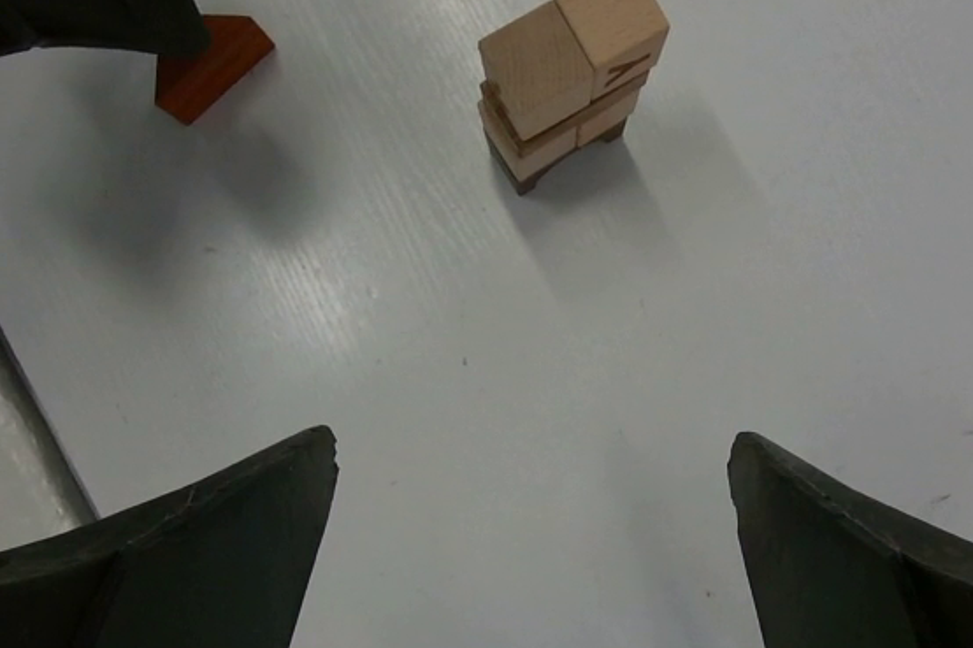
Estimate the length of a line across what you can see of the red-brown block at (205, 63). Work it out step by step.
Actual size ≈ 5.8 cm
Edge pixels: (158, 106), (252, 21)
Apparent size = √((252 - 158)² + (106 - 21)²) = 127 px
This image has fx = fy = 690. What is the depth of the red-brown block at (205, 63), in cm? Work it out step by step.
Distance = focal length · actual size / apparent size = 690 · 5.8 / 127 = 31.5 cm
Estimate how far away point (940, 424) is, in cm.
33.5
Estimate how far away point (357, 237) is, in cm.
33.5
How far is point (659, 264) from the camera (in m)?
0.335
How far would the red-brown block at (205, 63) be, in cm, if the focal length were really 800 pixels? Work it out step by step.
Distance = focal length · actual size / apparent size = 800 · 5.8 / 127 = 36.5 cm
